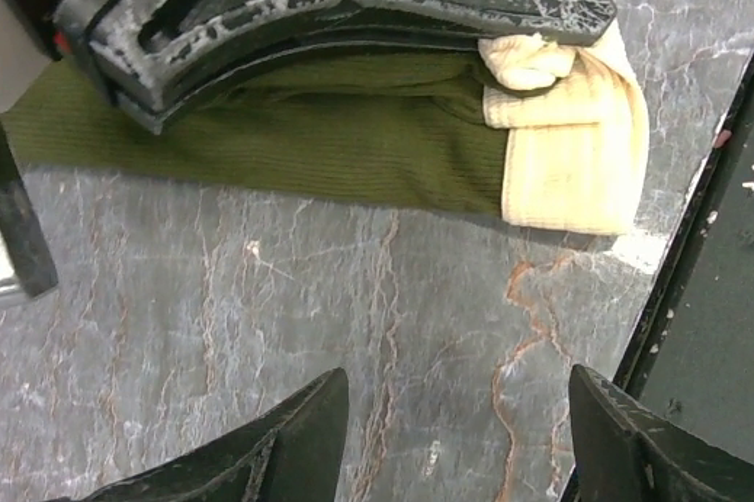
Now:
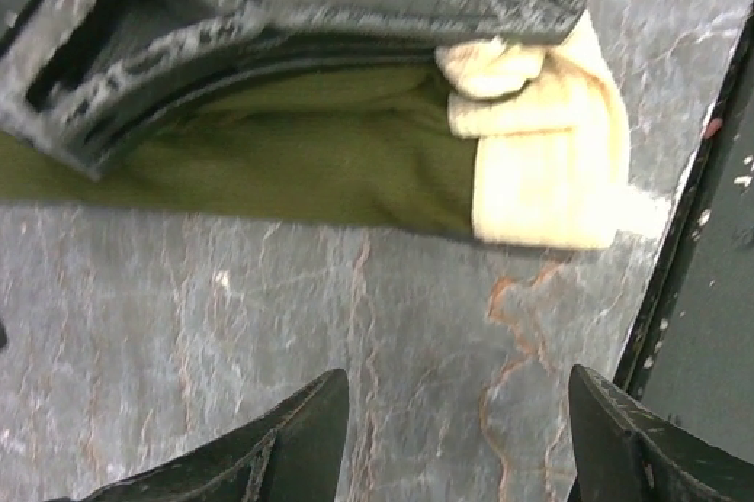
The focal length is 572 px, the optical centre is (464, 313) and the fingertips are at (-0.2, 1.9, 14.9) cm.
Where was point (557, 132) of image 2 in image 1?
[584, 126]
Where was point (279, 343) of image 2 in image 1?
[304, 312]
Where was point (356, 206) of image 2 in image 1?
[389, 186]
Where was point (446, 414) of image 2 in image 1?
[460, 388]
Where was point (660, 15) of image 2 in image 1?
[681, 30]
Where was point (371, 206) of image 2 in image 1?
[403, 187]
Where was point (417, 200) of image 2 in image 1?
[448, 184]
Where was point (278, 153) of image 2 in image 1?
[319, 131]
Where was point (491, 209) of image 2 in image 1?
[518, 195]
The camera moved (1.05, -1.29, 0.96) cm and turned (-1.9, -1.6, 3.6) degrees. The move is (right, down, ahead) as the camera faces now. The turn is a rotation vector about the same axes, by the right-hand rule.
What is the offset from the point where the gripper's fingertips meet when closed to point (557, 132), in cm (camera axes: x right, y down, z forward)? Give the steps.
In image 1: (584, 126)
Lens distortion: small
With the camera's turn undone = (584, 126) rotated by (1.9, 1.6, -3.6) degrees = (589, 96)
Shift in y = 96 - 132 = -36 px
Pixels from centre = 96 - 313 = -217 px
Depth = (focal length * move down - pixels from centre * move ahead) / shift = (572 * (-1.29) - (-217) * 0.96) / (-36) = (-737.88 - (-208.32)) / (-36) = -529.56 / (-36) = 14.7 cm
Right of the camera = (x - centre x) * depth / focal length = (557 - 464) * 14.7 / 572 = 2.4 cm
Down from the camera = (y - centre y) * depth / focal length = (132 - 313) * 14.7 / 572 = -4.7 cm
From the fingertips = (right, down, depth) - fingertips = (2.4, -4.7, 14.7) - (-0.2, 1.9, 14.9) = (2.6, -6.6, -0.2) cm
Between the fingers? no
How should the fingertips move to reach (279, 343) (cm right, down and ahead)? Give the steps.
In image 1: (304, 312)
Lens distortion: small
With the camera's turn undone = (304, 312) rotated by (1.9, 1.6, -3.6) degrees = (321, 303)
Shift in x = 321 - 279 = 42 px
Pixels from centre = 321 - 464 = -143 px
Depth = (focal length * move right - pixels from centre * move ahead) / shift = (572 * 1.05 - (-143) * 0.96) / 42 = (600.6 - (-137.28)) / 42 = 737.88 / 42 = 17.6 cm
Right of the camera = (x - centre x) * depth / focal length = (279 - 464) * 17.6 / 572 = -5.7 cm
Down from the camera = (y - centre y) * depth / focal length = (343 - 313) * 17.6 / 572 = 0.9 cm
From the fingertips = (right, down, depth) - fingertips = (-5.7, 0.9, 17.6) - (-0.2, 1.9, 14.9) = (-5.5, -1.0, 2.7) cm
Between the fingers? no
